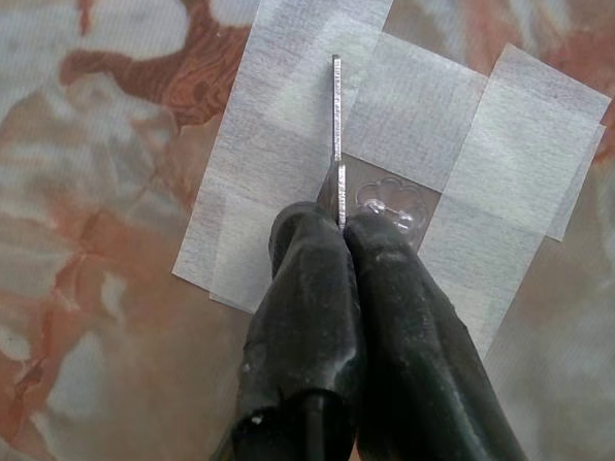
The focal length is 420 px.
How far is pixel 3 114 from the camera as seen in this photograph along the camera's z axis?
11.9 centimetres

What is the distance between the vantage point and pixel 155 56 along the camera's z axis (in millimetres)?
116

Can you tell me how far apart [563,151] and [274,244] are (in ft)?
0.291

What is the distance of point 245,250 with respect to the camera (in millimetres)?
127

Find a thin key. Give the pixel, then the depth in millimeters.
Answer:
[336,122], 119 millimeters

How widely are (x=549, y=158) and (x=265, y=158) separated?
0.083 meters

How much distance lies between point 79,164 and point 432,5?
0.365 feet

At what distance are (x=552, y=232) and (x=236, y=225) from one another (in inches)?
3.78

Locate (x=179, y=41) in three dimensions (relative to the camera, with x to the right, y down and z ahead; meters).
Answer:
(-0.036, -0.053, 0.115)

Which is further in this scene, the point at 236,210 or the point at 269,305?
the point at 236,210

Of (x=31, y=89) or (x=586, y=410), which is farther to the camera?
(x=586, y=410)

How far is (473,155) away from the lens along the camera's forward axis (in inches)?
4.79

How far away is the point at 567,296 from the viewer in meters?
0.131

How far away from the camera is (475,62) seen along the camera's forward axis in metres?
0.117

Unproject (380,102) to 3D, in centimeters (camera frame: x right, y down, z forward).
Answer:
(2.0, -3.7, 11.9)

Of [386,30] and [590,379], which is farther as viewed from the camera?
[590,379]

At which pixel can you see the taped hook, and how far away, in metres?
(389,205), 0.124 metres

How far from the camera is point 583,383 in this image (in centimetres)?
13.8

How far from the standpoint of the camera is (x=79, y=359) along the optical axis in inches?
5.30
